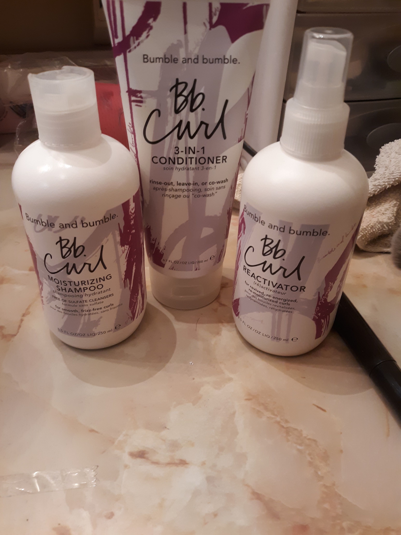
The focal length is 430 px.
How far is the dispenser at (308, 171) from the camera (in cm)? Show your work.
Endpoints: (321, 28), (288, 355)
True size ≈ 17.1 cm
Size in pixels = sqrt((321 - 288)^2 + (355 - 28)^2) = 329 px
Depth = focal length * true size / size in pixels = 430 * 17.1 / 329 = 22.3 cm
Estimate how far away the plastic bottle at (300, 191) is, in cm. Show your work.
Endpoints: (317, 28), (290, 355)
True size ≈ 17.1 cm
Size in pixels = sqrt((317 - 290)^2 + (355 - 28)^2) = 328 px
Depth = focal length * true size / size in pixels = 430 * 17.1 / 328 = 22.4 cm
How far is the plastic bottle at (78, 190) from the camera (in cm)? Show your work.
Endpoints: (48, 71), (117, 343)
True size ≈ 15.1 cm
Size in pixels = sqrt((117 - 48)^2 + (343 - 71)^2) = 281 px
Depth = focal length * true size / size in pixels = 430 * 15.1 / 281 = 23.1 cm
